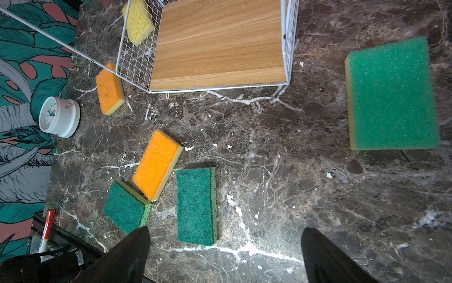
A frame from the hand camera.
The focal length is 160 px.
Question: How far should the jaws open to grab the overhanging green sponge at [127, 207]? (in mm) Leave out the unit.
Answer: 80

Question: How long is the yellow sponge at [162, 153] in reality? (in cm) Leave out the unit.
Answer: 11.9

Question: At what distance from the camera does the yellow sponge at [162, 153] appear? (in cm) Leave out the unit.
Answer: 31.3

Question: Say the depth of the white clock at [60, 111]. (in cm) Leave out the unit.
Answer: 45.4

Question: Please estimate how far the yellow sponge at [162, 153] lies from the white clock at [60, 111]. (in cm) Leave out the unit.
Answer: 39.0

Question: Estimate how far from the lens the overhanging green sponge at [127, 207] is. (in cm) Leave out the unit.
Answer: 33.5

